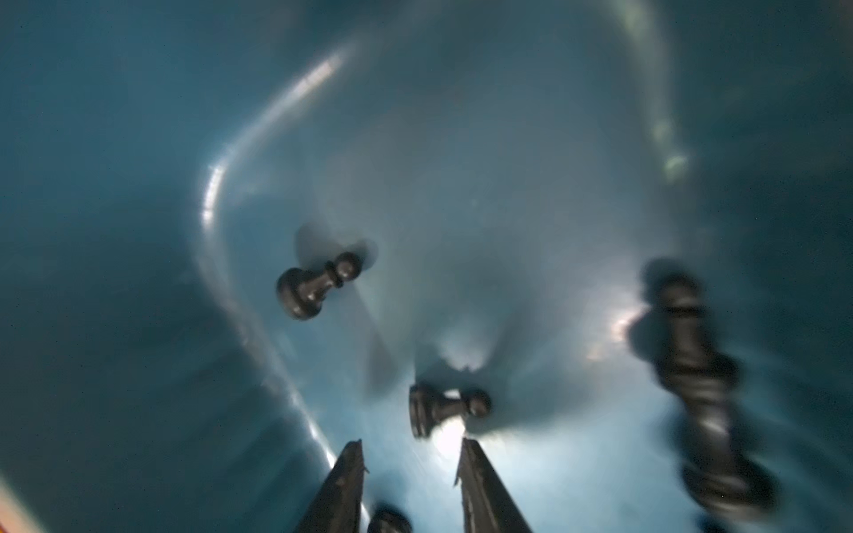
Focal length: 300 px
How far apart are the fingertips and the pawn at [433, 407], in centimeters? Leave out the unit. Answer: 1.7
